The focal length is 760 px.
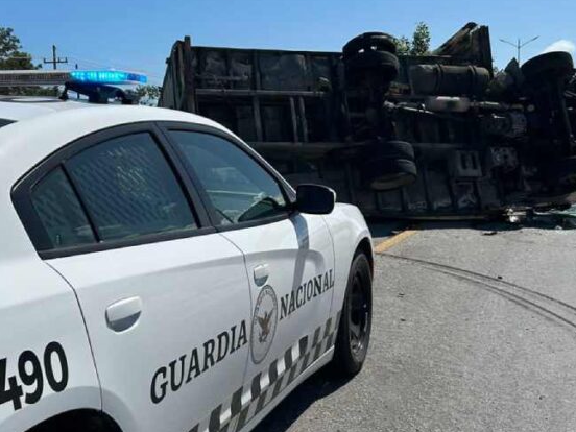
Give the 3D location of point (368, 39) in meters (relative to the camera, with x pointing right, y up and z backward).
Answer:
(1.12, 2.46, -10.83)

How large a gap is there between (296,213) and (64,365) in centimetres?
209

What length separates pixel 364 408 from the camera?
436cm

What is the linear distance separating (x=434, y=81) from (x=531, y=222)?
8.85 ft

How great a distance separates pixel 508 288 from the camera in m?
7.50

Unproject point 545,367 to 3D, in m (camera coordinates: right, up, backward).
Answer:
(1.71, -1.01, -5.14)

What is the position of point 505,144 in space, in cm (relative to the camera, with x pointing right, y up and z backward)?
(337, 110, -1211)

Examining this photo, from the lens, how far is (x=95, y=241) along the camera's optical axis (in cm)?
230

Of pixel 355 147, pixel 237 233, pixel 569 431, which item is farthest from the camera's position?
pixel 355 147

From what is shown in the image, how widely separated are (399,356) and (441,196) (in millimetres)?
7111

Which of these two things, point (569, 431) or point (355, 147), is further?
point (355, 147)

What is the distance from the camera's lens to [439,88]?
1182 cm

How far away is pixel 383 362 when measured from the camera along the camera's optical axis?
205 inches

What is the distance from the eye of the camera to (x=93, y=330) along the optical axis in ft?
6.71

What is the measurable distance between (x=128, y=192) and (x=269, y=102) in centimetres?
887

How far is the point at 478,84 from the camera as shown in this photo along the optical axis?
39.4 feet

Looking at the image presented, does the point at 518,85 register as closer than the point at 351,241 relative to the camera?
No

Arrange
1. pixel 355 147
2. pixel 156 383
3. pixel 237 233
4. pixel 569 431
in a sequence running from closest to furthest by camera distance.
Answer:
pixel 156 383 → pixel 237 233 → pixel 569 431 → pixel 355 147

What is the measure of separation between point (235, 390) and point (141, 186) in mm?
887

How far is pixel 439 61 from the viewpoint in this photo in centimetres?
1227

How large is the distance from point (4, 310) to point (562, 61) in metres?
11.1

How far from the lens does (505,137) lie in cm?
1193
